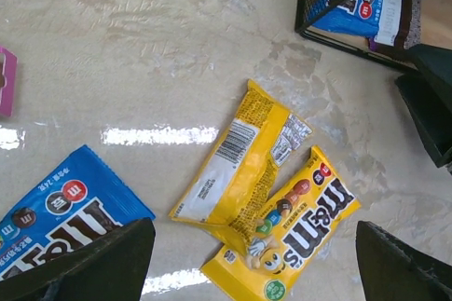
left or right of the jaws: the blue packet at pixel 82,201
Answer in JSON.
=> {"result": "left"}
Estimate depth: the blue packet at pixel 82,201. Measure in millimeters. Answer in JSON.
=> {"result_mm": 218}
